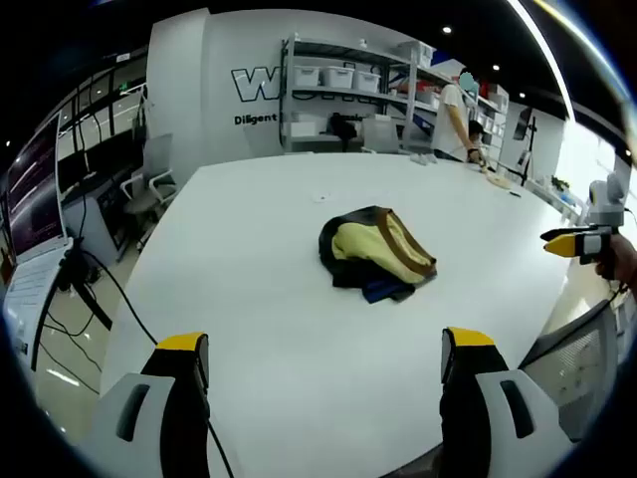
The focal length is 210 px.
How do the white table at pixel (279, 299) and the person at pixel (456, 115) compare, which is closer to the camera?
The white table is in front.
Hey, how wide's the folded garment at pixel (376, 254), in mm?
Approximately 174 millimetres.
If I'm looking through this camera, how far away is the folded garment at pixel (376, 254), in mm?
301 millimetres.
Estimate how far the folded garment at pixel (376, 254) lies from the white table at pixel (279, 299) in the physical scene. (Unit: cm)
Somewhere around 15.6 centimetres.
